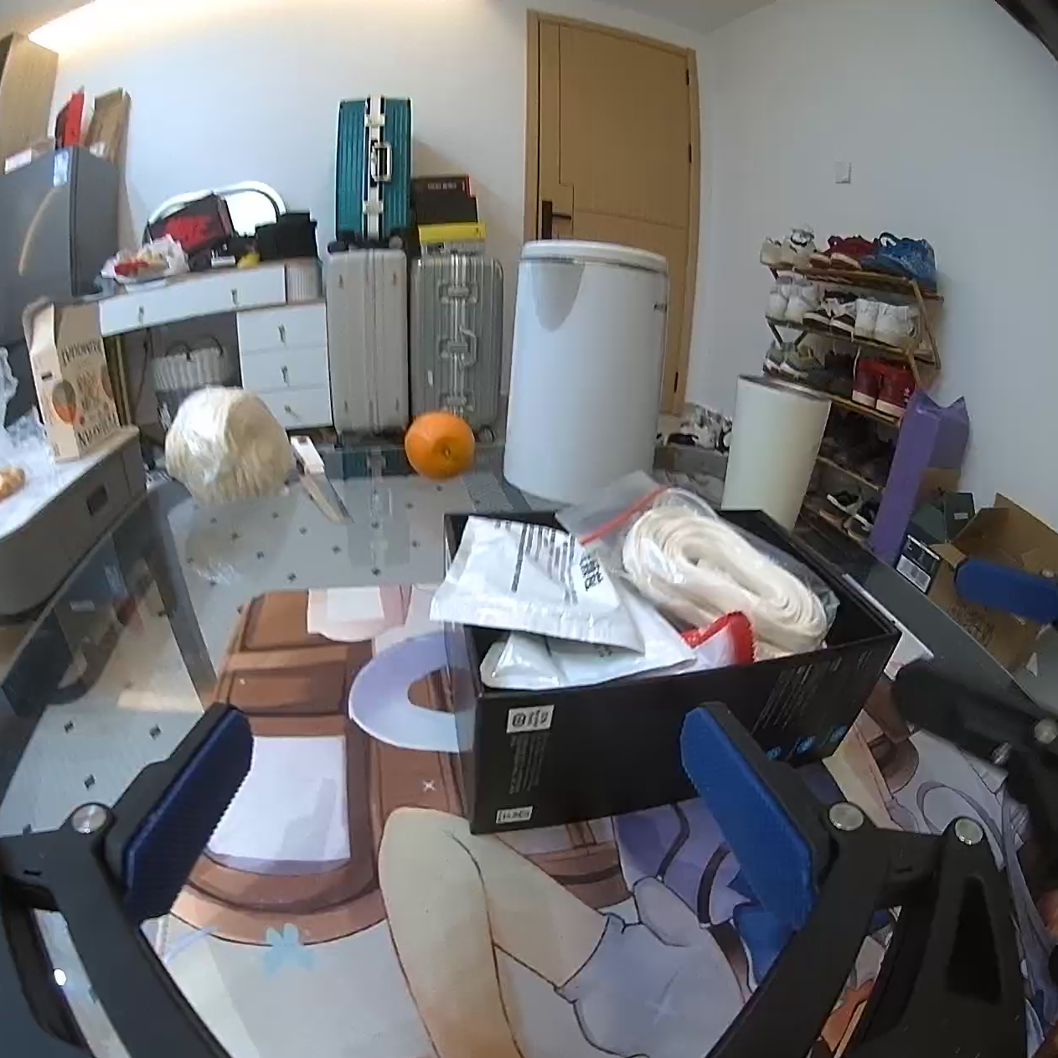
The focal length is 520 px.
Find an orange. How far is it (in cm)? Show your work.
Pixel: (440, 443)
Edges: (404, 445), (476, 445)
Size in pixels = 476 - 404 = 72 px
Actual size ≈ 6.5 cm
Depth = focal length · actual size / size in pixels = 520 · 6.5 / 72 = 46.9 cm
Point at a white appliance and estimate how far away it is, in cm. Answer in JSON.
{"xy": [585, 369], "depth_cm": 39.2}
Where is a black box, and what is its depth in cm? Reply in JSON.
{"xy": [639, 738], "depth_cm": 15.1}
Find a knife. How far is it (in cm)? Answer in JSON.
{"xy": [322, 486], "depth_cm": 45.9}
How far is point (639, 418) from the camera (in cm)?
42.3
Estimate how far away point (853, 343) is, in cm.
117.7
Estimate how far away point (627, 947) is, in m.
0.127
